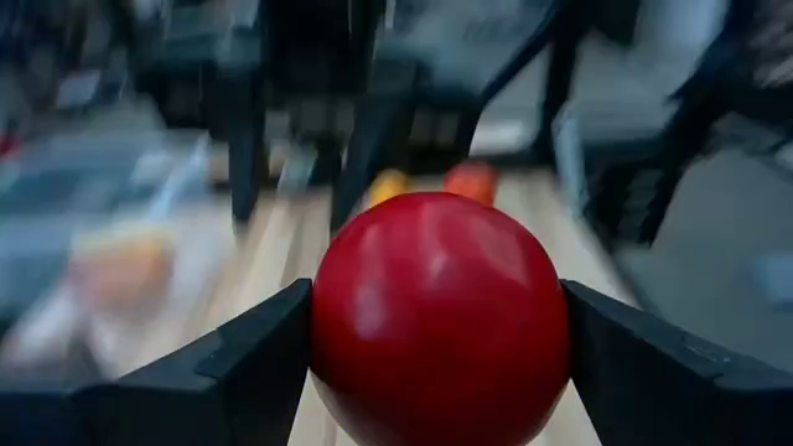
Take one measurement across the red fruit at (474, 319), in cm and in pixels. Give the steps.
Actual span ~ 5.8 cm
Endpoints: (312, 319), (565, 319)
Span in pixels = 565 - 312 = 253 px
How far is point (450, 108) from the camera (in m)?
0.220
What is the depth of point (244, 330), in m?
0.075
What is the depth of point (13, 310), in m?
0.474
